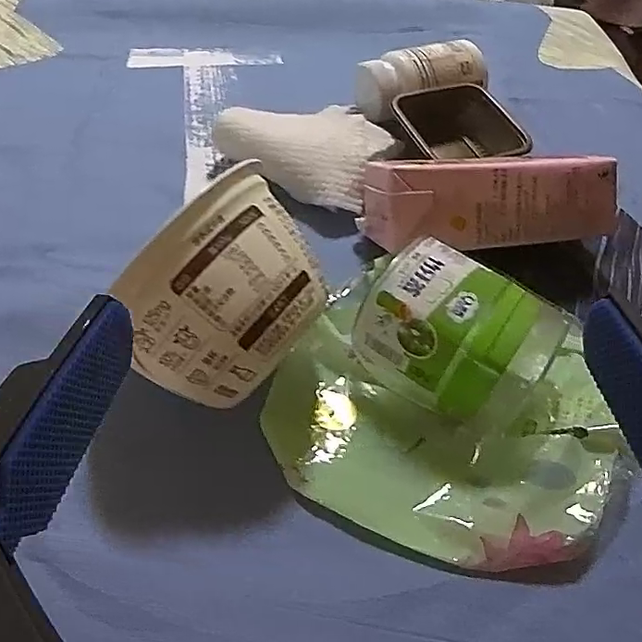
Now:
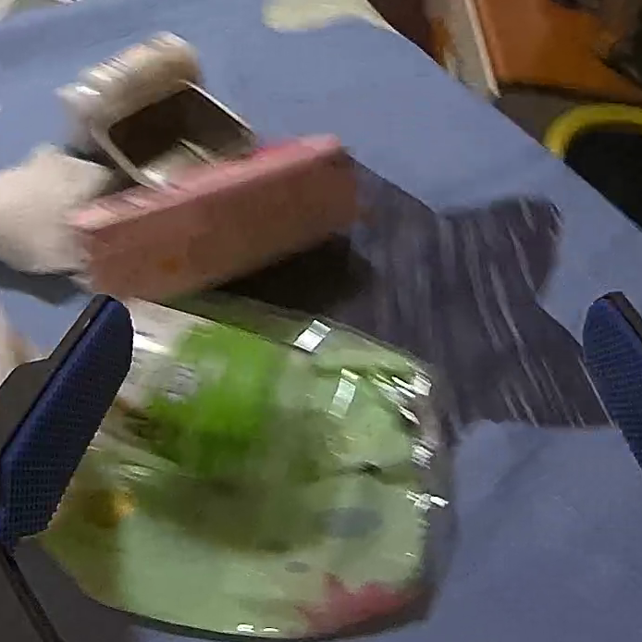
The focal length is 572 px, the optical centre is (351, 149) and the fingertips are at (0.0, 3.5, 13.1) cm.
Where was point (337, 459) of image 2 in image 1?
[552, 421]
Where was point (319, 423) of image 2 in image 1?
[545, 388]
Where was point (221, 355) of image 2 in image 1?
[500, 298]
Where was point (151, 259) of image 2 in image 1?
[444, 212]
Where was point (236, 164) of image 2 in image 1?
[516, 158]
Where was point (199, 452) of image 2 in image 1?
[451, 377]
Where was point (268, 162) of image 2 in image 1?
[550, 161]
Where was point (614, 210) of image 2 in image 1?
out of view
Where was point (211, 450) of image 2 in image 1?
[463, 377]
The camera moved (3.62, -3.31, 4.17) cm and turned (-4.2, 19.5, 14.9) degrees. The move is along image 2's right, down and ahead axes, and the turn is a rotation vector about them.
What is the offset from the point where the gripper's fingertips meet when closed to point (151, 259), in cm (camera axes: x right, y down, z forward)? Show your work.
Match in image 1: (444, 212)
Lens distortion: too large to triangulate
Estimated depth ≈ 21.0 cm
Right of the camera ≈ -7.8 cm
Down from the camera ≈ 4.3 cm
Offset = (right, down, depth) − fingertips = (-7.8, 4.3, 21.0) − (0.0, 3.5, 13.1) = (-7.8, 0.8, 7.9) cm
Between the fingers? no
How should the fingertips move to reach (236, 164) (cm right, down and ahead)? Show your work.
Match in image 1: (516, 158)
Lens distortion: too large to triangulate
Estimated depth ≈ 24.1 cm
Right of the camera = (x − centre x) × depth ÷ focal length = (236 − 351) × 24.1 ÷ 572 = -4.8 cm
Down from the camera = (y − centre y) × depth ÷ focal length = (164 − 149) × 24.1 ÷ 572 = 0.6 cm
Offset = (right, down, depth) − fingertips = (-4.8, 0.6, 24.1) − (0.0, 3.5, 13.1) = (-4.8, -2.9, 11.0) cm
Between the fingers? no
